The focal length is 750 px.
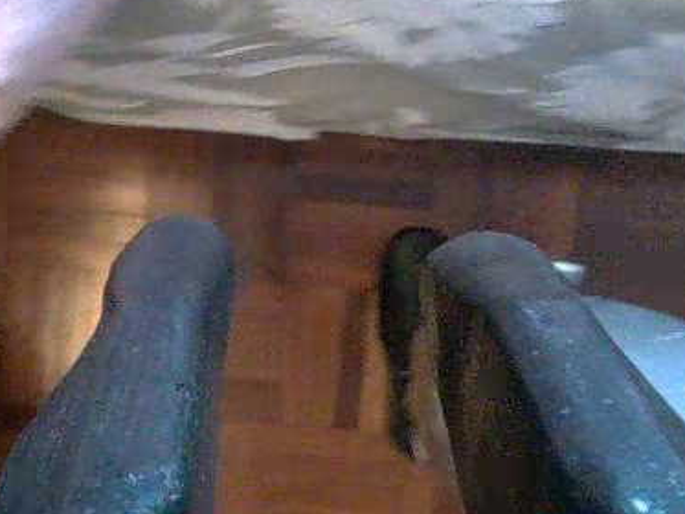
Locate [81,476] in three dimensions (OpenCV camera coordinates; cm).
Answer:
(-2.0, 1.7, 5.6)

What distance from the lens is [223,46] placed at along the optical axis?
298 millimetres

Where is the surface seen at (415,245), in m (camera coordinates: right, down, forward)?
(0.061, -0.011, 0.642)

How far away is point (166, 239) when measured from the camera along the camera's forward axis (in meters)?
0.089

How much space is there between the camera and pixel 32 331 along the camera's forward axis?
670 millimetres

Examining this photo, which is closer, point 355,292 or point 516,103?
point 516,103

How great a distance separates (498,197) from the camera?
674 millimetres

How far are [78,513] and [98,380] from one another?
0.042 ft

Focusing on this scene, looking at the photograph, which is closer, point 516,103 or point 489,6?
point 489,6

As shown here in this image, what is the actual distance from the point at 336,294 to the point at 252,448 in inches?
6.53

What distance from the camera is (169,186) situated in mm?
657

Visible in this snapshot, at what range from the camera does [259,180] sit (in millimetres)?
662

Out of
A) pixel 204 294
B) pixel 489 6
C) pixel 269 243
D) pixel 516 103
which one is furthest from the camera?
pixel 269 243

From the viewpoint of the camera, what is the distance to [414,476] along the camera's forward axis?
0.707 metres

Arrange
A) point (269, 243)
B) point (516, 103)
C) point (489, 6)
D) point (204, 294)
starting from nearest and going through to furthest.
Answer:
point (204, 294) → point (489, 6) → point (516, 103) → point (269, 243)

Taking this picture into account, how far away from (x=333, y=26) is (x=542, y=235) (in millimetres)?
442

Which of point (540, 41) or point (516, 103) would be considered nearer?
point (540, 41)

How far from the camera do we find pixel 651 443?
0.063 meters

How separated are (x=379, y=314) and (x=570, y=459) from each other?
619 millimetres

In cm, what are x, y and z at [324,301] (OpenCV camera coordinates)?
(-1.9, 4.1, 67.9)

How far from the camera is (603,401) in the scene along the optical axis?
66mm

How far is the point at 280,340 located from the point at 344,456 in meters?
0.125
